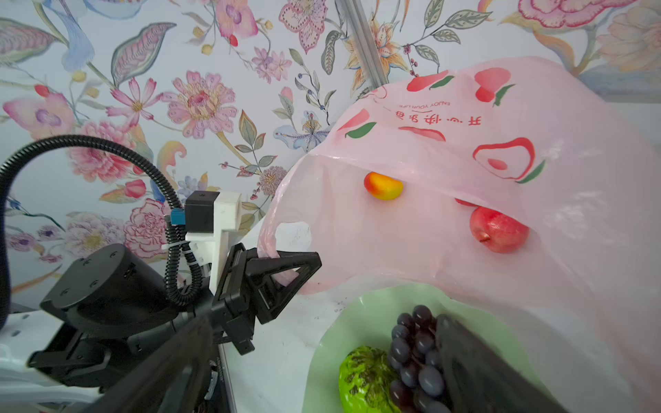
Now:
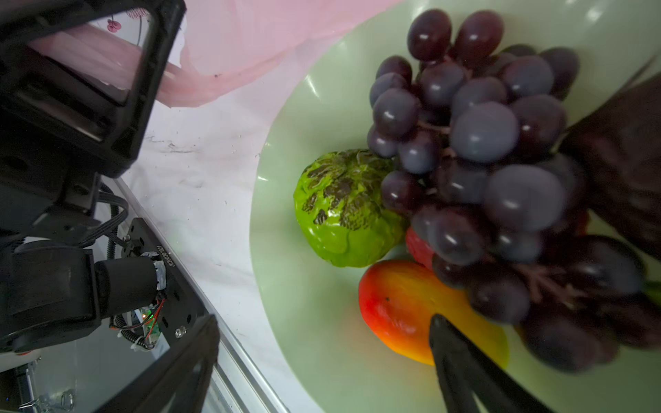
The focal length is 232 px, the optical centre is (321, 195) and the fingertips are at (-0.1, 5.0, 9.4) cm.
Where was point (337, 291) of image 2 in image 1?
out of view
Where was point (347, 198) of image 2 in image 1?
[371, 384]
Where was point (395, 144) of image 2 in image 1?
[399, 364]
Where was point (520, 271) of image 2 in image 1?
out of view
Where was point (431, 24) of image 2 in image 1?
[423, 313]
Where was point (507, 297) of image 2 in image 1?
out of view
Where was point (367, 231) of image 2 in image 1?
[378, 410]
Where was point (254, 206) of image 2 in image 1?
[314, 363]
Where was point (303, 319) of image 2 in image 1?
out of view
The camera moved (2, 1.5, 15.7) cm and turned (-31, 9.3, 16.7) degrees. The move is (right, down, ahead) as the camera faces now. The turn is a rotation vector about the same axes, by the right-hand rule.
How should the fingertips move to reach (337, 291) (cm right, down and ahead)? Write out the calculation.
In image 1: out of view, so can't triangulate
Depth ≈ 16.4 cm
Right of the camera ≈ 1.1 cm
Down from the camera ≈ 6.4 cm
From the fingertips = (right, down, depth) - fingertips = (1.1, 6.4, 16.4) - (-0.1, 5.0, 9.4) = (1.2, 1.4, 7.0) cm
Between the fingers? no
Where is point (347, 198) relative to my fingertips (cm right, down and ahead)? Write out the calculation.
In image 1: (371, 384)
Lens distortion: small, but non-square pixels can throw off triangulation
Depth ≈ 12.3 cm
Right of the camera = (x - centre x) · depth / focal length = (347 - 321) · 12.3 / 232 = 1.4 cm
Down from the camera = (y - centre y) · depth / focal length = (198 - 195) · 12.3 / 232 = 0.2 cm
From the fingertips = (right, down, depth) - fingertips = (1.4, 0.2, 12.3) - (-0.1, 5.0, 9.4) = (1.5, -4.8, 2.9) cm
Between the fingers? no
